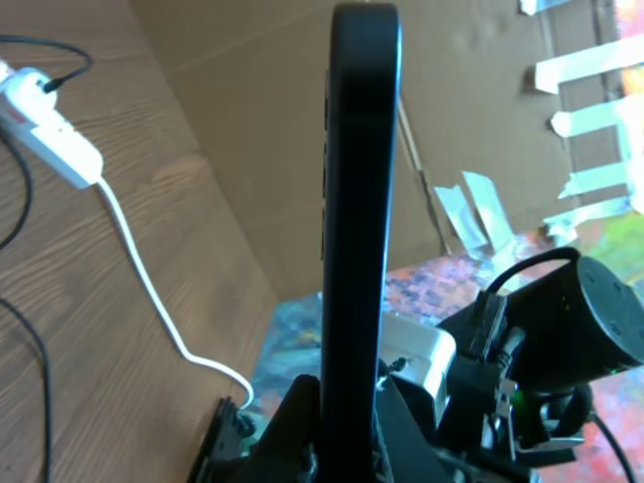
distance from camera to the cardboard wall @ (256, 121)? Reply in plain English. It's about 37.6 inches away.
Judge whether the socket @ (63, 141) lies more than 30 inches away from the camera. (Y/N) N
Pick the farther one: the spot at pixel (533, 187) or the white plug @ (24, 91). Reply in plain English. The spot at pixel (533, 187) is further away.
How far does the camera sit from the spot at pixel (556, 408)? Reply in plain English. Around 10.7 inches.
